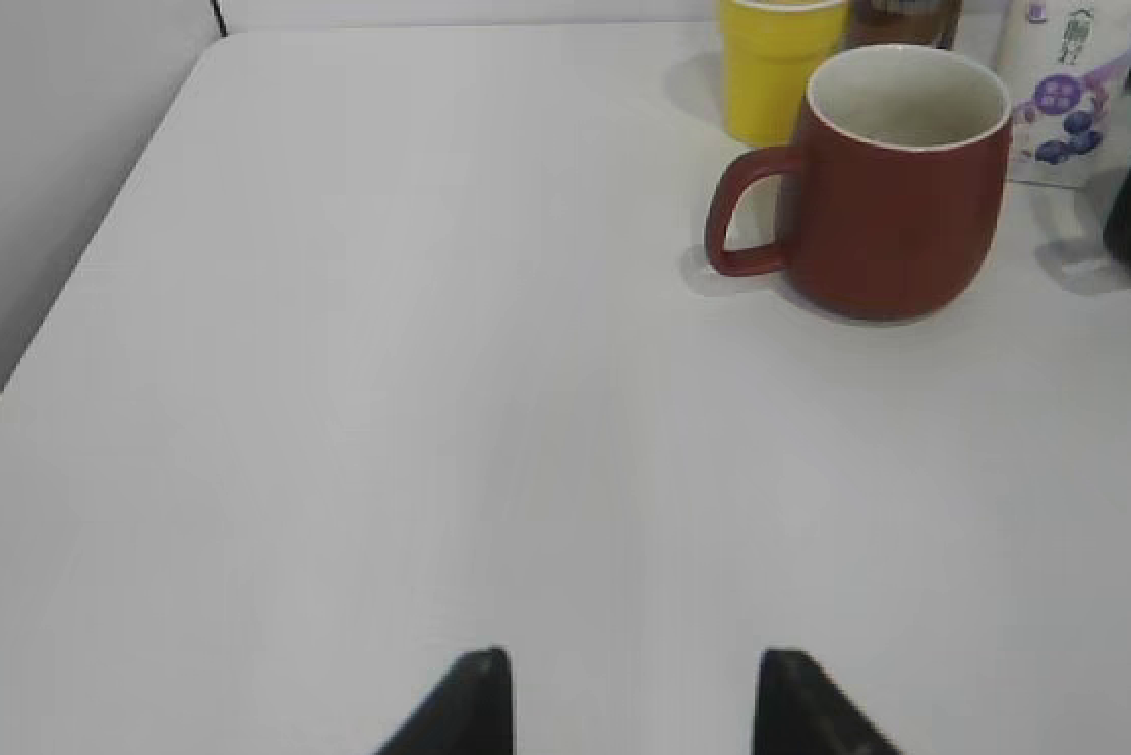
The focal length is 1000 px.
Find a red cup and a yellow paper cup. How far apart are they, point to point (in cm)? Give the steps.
Red cup: at (894, 163), depth ≈ 37.3 cm
Yellow paper cup: at (776, 39), depth ≈ 46.2 cm
Gap in the image plane ≈ 8.8 cm
Depth gap = 46.2 − 37.3 = 8.9 cm
Total distance = √(gap in the image plane² + depth gap²) = √(8.8² + 8.9²) = 12.5 cm
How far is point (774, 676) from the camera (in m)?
0.110
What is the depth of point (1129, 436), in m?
0.373
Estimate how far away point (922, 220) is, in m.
0.384
